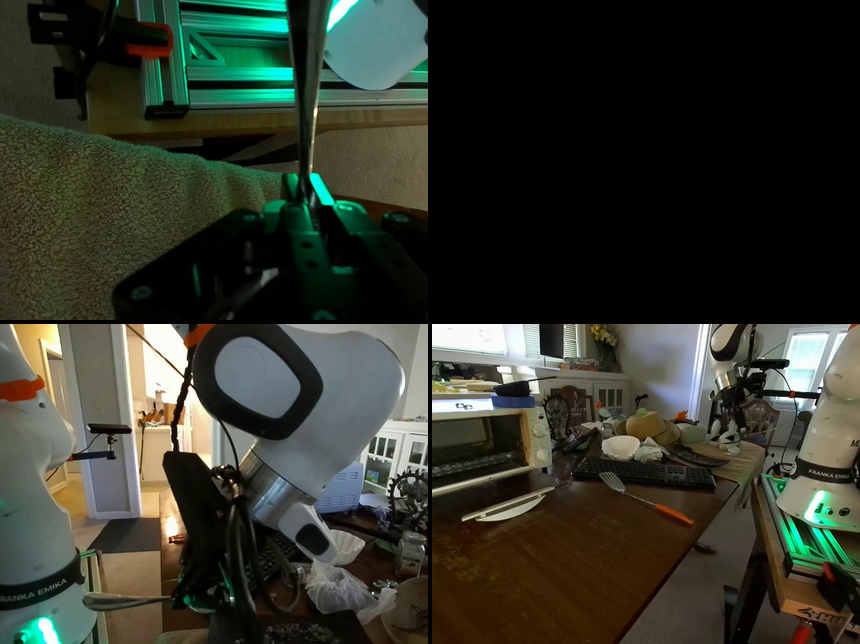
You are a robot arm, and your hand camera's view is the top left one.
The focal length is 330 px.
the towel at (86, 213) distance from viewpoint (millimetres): 252
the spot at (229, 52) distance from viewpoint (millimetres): 332
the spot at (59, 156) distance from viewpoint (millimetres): 251
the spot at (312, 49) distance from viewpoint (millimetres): 120
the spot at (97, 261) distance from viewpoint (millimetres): 248
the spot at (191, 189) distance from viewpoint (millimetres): 276
